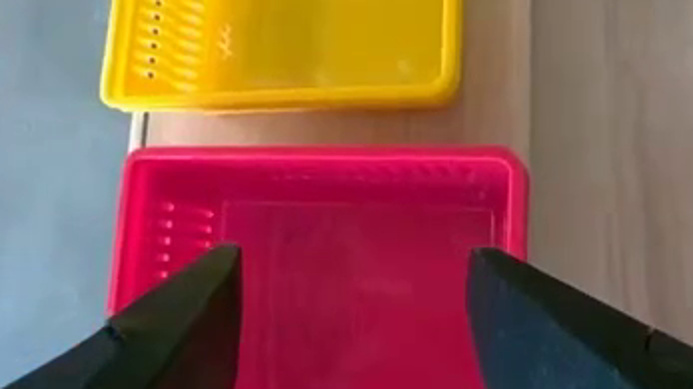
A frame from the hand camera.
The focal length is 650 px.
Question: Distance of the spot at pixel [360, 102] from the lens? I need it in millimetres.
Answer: 263 mm

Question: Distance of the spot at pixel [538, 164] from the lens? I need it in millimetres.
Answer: 313 mm

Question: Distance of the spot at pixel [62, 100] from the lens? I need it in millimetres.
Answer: 1489 mm

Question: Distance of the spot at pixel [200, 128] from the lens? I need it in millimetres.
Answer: 354 mm

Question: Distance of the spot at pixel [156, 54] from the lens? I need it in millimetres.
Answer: 309 mm

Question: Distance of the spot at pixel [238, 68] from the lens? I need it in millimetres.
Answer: 346 mm

